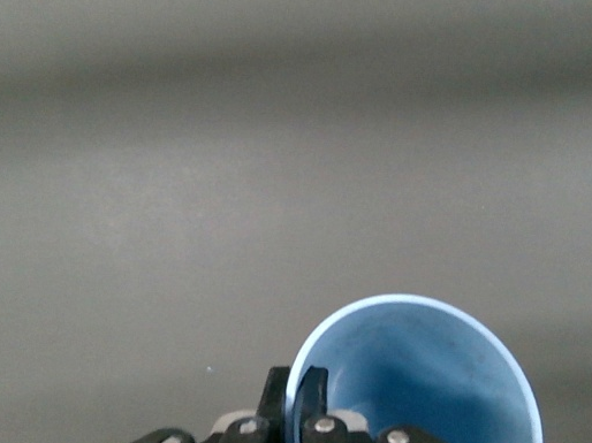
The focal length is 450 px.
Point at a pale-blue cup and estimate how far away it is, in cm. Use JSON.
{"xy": [407, 359], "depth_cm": 18.9}
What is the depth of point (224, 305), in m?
0.521
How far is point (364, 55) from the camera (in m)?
0.519
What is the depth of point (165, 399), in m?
0.522
